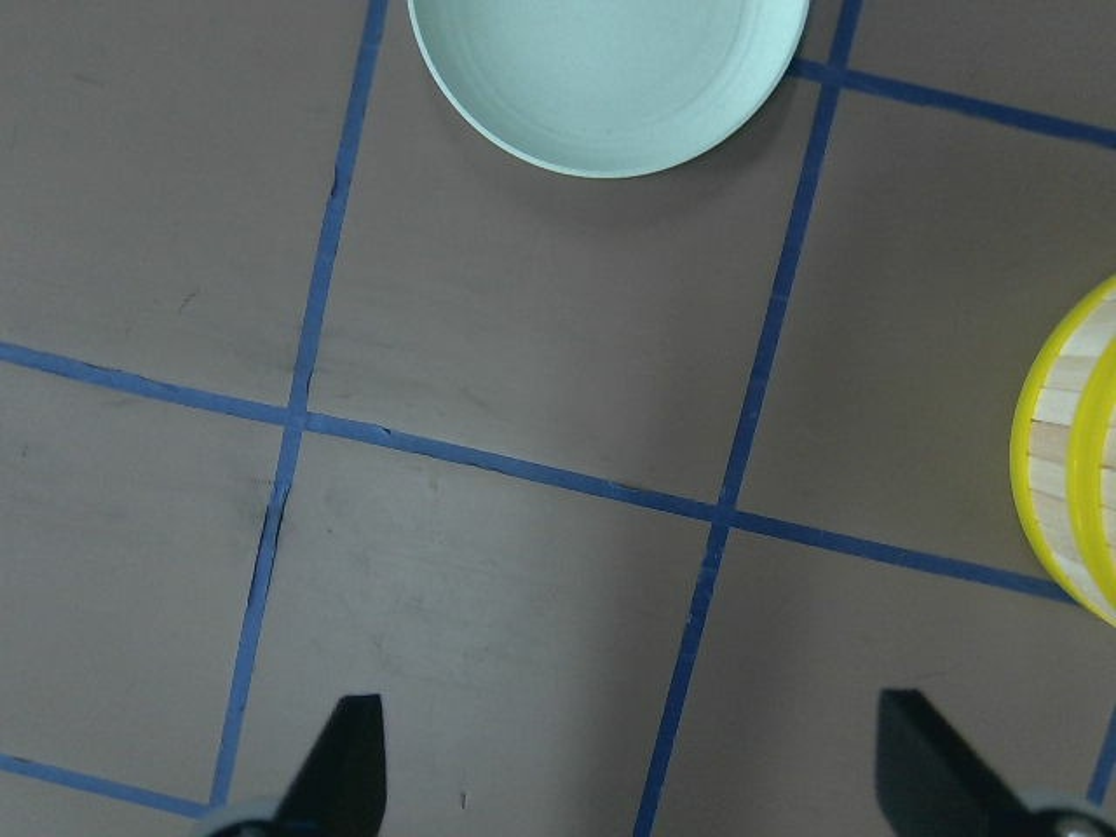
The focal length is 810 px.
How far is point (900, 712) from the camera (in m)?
0.136
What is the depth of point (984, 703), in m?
0.445
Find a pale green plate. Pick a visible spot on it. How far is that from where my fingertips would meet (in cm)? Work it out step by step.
Where the fingertips would meet: pixel (625, 710), depth ≈ 16.0 cm
Pale green plate: pixel (590, 88), depth ≈ 41.9 cm
Ahead = object depth - fingertip depth = 41.9 - 16.0 = 25.9 cm
Right of the fingertips ≈ 0.1 cm
Down from the fingertips ≈ -23.0 cm
Distance = √(ahead² + right² + down²) = √(25.9² + 0.1² + (-23.0)²) = 34.6 cm
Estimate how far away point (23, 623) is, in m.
0.460
